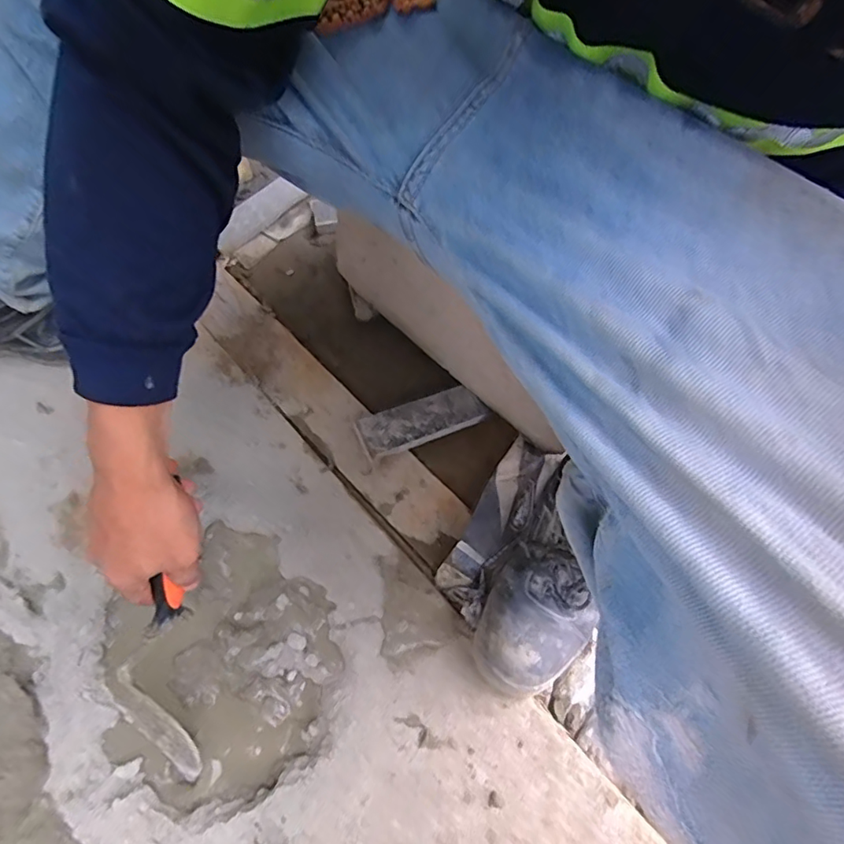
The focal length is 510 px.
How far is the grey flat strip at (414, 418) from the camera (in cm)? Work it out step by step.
Edges: (360, 442), (482, 402)
Actual size ≈ 16.3 cm
Apparent size = √((482 − 360)² + (442 − 402)²) = 128 px
Depth = focal length × actual size ÷ apparent size = 510 × 16.3 ÷ 128 = 64.9 cm
